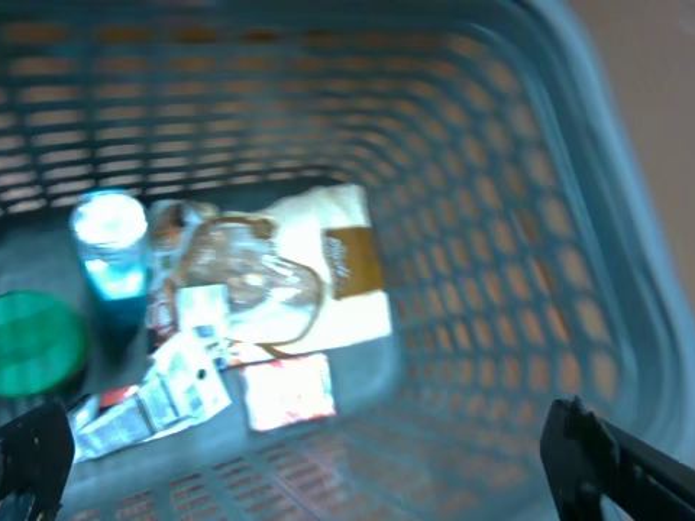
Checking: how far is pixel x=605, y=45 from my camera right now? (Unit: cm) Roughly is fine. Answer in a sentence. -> That's 52 cm.
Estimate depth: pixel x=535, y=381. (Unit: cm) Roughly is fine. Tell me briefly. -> 35 cm from the camera.
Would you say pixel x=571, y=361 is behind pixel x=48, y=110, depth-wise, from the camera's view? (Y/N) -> Y.
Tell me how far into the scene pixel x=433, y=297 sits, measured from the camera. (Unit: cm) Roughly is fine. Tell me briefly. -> Depth: 43 cm.
